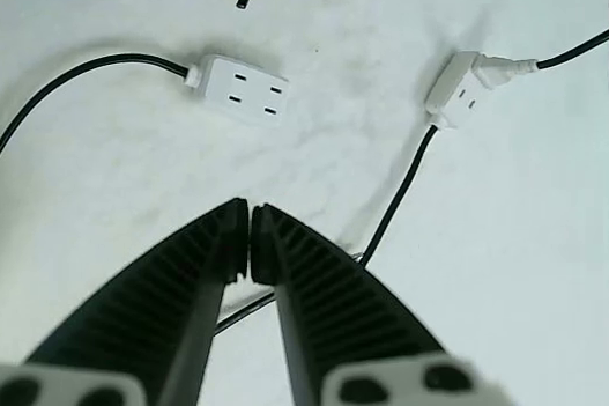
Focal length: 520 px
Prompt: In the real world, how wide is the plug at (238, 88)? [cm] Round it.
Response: 3 centimeters.

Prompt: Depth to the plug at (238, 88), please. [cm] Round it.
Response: 27 centimeters.

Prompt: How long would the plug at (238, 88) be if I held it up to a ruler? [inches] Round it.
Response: 2 inches.

